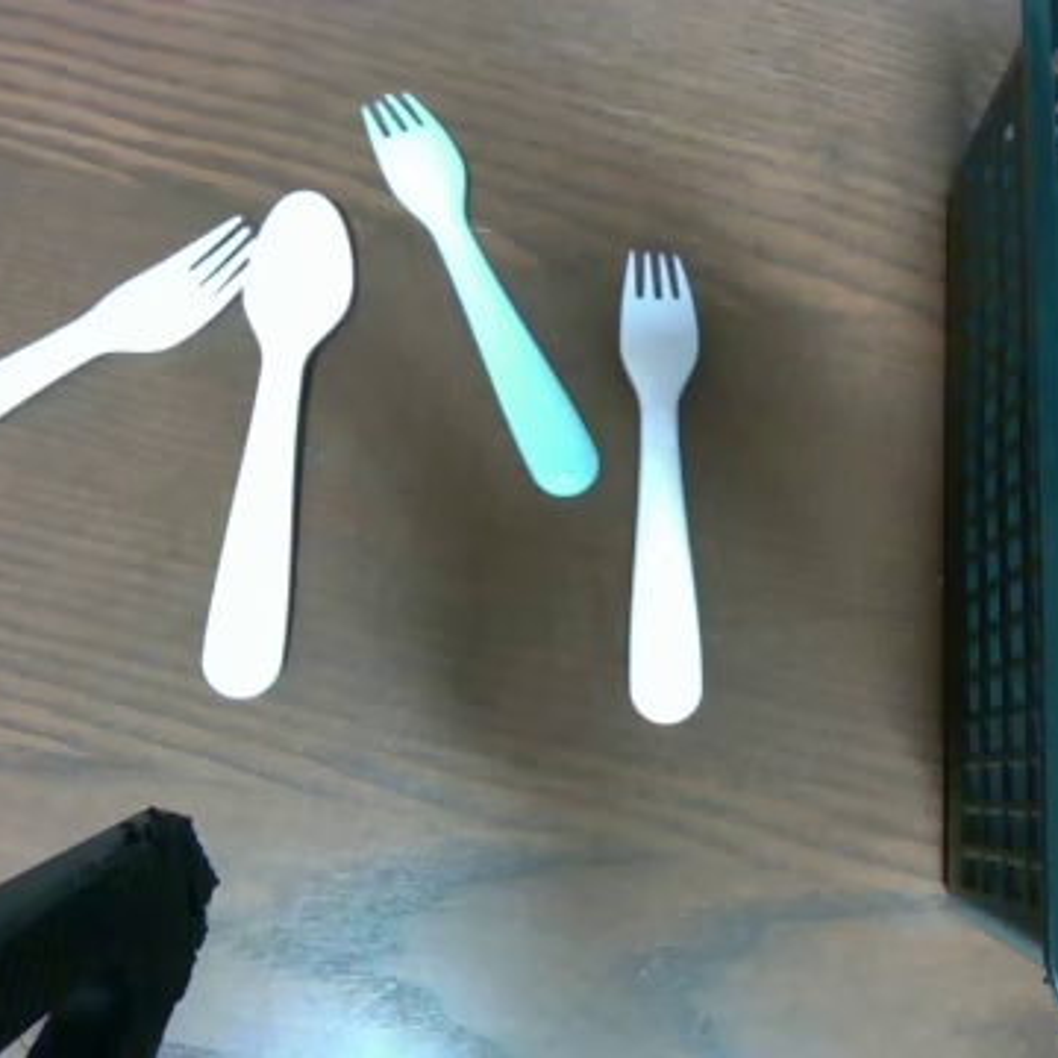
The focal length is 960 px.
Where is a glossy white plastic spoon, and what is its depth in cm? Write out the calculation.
Pixel: (301, 277)
Edges: (222, 693), (316, 193)
Span in the image = √((316 - 222)² + (693 - 193)²) = 509 px
True span ≈ 16.5 cm
Distance = focal length × true span / span in the image = 960 × 16.5 / 509 = 31.1 cm
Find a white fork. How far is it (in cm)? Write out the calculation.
Pixel: (653, 307)
Edges: (658, 253), (663, 721)
Span in the image = √((663 - 658)² + (721 - 253)²) = 468 px
True span ≈ 15.8 cm
Distance = focal length × true span / span in the image = 960 × 15.8 / 468 = 32.4 cm
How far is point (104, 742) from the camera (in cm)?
27.0
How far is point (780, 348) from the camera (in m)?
0.328
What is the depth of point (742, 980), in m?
0.274
